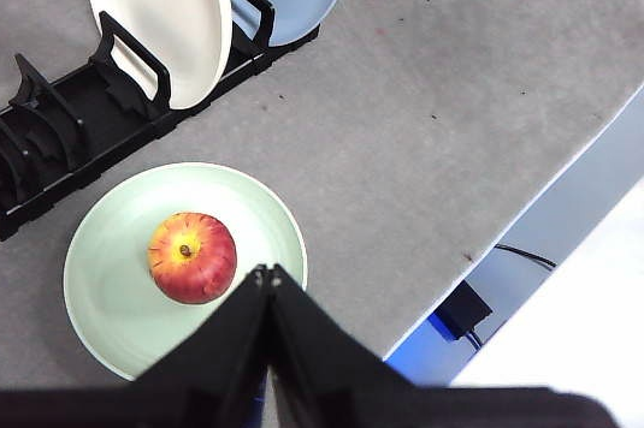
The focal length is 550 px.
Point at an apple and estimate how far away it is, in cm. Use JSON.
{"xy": [193, 255], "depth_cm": 41.9}
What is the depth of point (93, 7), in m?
0.561
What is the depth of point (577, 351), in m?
0.464
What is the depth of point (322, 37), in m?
0.641
